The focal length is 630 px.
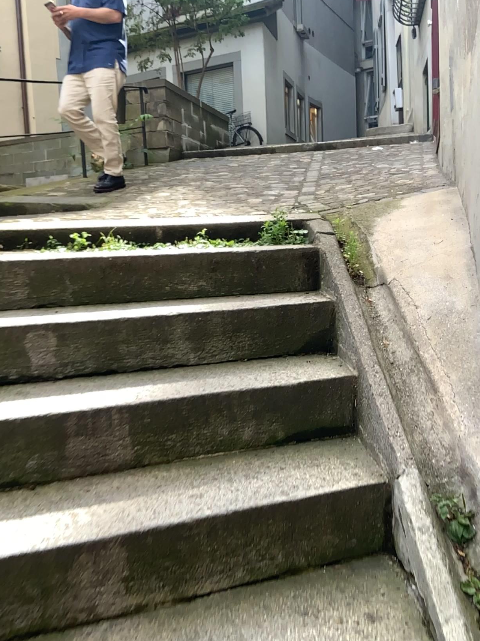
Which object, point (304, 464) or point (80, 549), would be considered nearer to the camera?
point (80, 549)

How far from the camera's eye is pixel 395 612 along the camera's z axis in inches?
50.9

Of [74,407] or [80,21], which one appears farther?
[80,21]

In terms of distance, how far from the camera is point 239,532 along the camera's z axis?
4.68 feet

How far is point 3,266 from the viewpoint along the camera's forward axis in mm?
2163

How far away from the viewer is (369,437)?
1700mm

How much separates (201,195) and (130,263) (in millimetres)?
1596

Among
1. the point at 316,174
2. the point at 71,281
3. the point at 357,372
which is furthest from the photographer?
the point at 316,174

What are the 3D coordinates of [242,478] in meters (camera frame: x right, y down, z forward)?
(0.01, 0.38, 1.54)

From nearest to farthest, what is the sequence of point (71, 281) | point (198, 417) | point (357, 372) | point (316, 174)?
point (198, 417)
point (357, 372)
point (71, 281)
point (316, 174)

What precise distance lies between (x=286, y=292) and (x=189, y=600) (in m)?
1.24

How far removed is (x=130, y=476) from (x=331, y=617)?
592 mm

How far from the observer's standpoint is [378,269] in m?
2.24

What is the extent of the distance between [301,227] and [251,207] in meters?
0.53

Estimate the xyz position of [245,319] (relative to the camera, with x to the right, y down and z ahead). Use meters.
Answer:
(0.02, 0.00, 2.07)

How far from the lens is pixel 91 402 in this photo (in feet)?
5.37

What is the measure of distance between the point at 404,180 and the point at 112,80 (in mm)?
2228

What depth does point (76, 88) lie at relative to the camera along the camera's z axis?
4.44 metres

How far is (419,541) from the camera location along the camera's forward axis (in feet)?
4.45

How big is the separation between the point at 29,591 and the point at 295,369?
91 cm

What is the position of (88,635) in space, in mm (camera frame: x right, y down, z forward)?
(-296, 617, 1258)

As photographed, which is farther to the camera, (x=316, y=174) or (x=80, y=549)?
(x=316, y=174)

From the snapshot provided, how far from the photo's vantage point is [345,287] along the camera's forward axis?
2127mm
